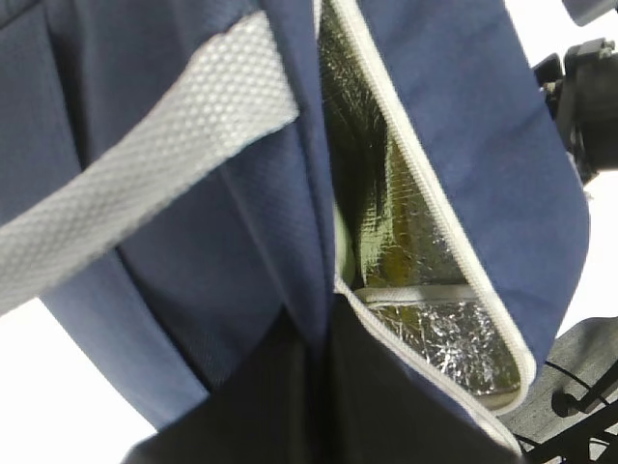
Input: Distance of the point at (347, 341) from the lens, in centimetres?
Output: 9.3 cm.
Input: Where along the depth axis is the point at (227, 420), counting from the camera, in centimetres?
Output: Close to 6.4 cm.
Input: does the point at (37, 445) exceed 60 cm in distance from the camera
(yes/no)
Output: No
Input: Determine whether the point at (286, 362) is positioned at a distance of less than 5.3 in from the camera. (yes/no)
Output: Yes
